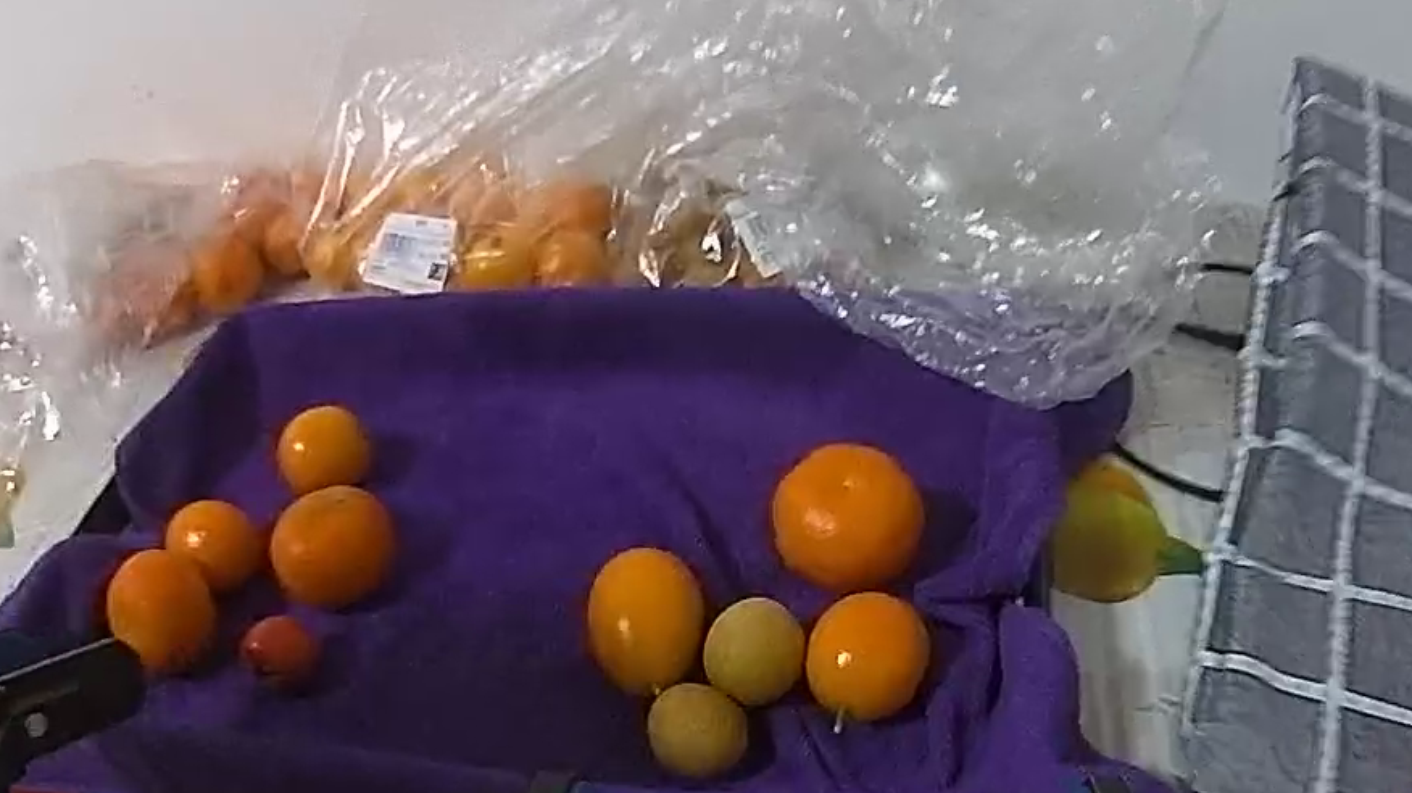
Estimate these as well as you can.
What would you say the width of the yellowish fruit @ [751, 648] is? Answer in centimeters.
2.7 cm.
Tell me how far into the scene the yellowish fruit @ [751, 648] sits, measured from the camera. Answer in centimeters.
25.2 cm.
Compare the depth of the purple towel and the tan round fruit @ [698, 735]; which is closer to the camera?
The tan round fruit.
